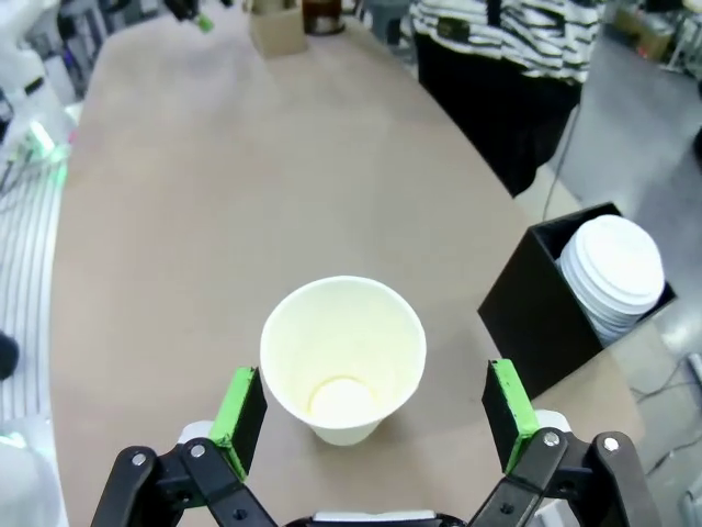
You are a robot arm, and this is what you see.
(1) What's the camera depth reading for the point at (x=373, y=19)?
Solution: 202.5 cm
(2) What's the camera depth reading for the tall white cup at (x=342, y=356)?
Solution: 31.4 cm
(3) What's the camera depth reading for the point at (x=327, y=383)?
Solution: 35.1 cm
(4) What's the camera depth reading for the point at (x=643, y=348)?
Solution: 128.1 cm
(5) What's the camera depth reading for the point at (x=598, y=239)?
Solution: 27.1 cm
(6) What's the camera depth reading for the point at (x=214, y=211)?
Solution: 46.6 cm
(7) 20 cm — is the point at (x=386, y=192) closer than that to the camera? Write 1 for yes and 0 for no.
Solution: 0
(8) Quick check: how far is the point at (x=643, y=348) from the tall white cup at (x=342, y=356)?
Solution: 154.1 cm
